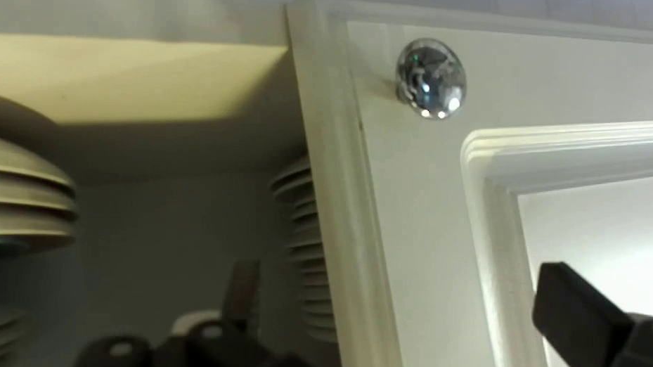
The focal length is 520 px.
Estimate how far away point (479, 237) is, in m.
0.208
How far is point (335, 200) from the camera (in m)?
0.186
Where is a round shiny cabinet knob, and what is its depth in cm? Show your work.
Location: (430, 79)
Endpoints: (427, 117), (435, 39)
Apparent size = √((435 − 427)² + (117 − 39)²) = 78 px
Physical size ≈ 2.8 cm
Distance from the camera = focal length × physical size / apparent size = 520 × 2.8 / 78 = 18.7 cm
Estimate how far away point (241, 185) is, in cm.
48.6
